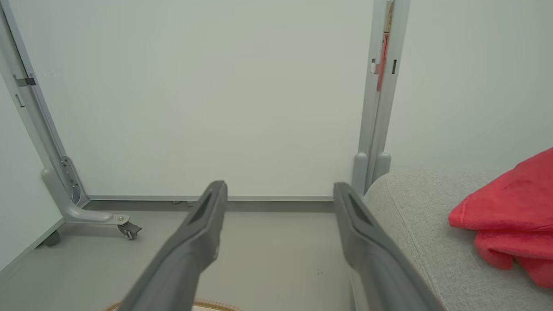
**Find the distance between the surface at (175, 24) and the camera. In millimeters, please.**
Roughly 684 mm

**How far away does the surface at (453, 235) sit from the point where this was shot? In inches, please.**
Roughly 12.6 in

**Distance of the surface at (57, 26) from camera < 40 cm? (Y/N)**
N

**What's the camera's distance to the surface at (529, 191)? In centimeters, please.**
Roughly 27.2 cm

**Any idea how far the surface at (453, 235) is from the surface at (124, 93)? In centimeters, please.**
Roughly 83.7 cm

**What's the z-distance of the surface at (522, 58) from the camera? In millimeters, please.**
Roughly 668 mm

